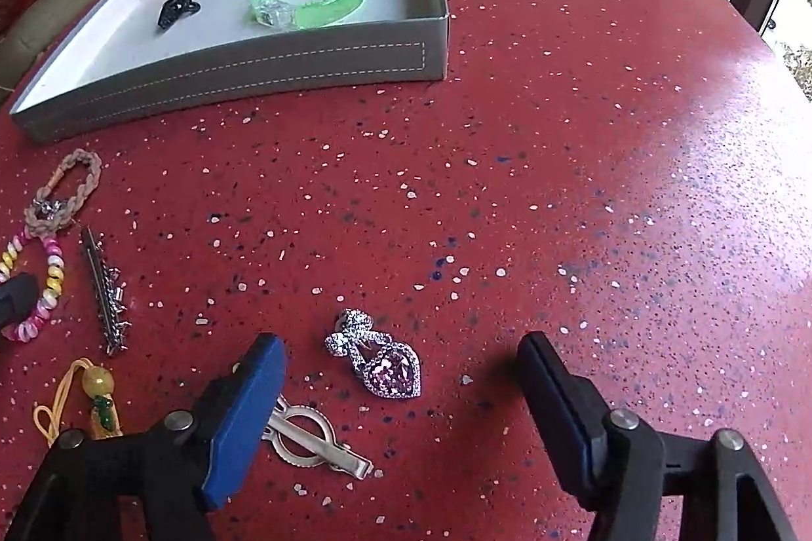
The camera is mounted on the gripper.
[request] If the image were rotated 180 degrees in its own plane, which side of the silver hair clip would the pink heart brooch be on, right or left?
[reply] left
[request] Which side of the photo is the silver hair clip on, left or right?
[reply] left
